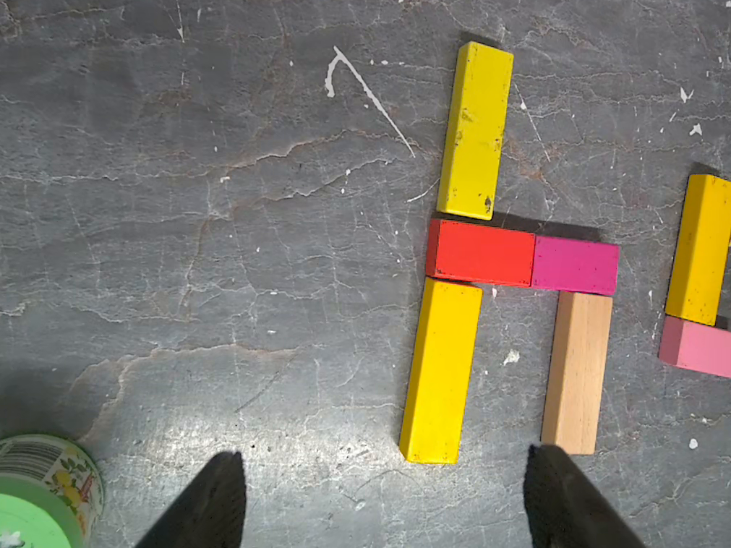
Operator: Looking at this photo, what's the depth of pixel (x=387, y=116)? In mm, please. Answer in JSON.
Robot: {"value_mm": 256}
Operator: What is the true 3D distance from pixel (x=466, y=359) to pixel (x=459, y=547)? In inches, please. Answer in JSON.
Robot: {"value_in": 4.2}
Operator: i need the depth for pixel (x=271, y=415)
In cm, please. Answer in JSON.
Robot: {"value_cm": 25.9}
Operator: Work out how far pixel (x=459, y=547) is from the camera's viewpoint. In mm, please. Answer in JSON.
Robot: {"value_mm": 296}
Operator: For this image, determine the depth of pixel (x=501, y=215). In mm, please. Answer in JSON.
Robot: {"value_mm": 281}
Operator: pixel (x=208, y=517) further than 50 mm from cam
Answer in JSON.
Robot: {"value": true}
